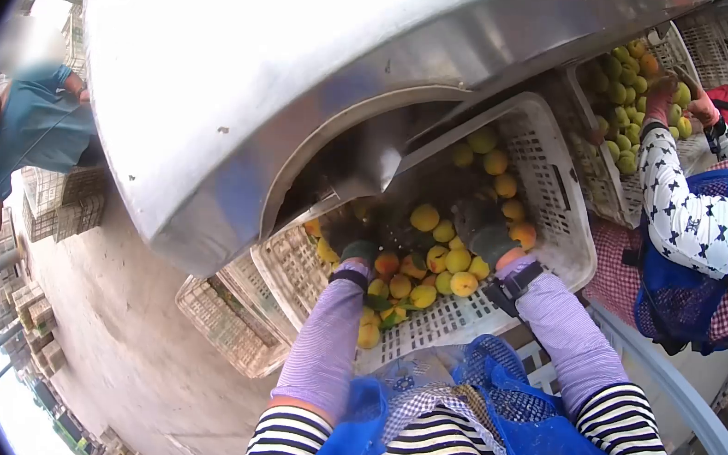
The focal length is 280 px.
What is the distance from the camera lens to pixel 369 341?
578mm

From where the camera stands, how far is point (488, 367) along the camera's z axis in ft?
1.11

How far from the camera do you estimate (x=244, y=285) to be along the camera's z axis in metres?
1.01

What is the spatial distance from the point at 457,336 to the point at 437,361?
0.12m

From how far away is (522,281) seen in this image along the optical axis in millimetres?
348

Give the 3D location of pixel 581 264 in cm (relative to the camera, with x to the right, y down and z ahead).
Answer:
(40.9, 7.0, 41.4)

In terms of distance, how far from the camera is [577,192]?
365 millimetres

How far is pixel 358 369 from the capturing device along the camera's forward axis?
20.71 inches

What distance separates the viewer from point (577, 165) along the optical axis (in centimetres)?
46.9

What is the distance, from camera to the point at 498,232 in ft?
1.29

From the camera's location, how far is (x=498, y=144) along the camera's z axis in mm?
557

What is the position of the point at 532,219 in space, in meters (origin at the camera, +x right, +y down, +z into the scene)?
(0.390, -0.021, 0.573)

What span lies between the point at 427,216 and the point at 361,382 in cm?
39.4

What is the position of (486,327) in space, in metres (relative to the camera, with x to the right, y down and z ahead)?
(0.215, 0.178, 0.443)

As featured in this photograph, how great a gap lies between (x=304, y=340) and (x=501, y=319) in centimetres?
33.9

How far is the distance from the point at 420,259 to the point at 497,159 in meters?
0.29
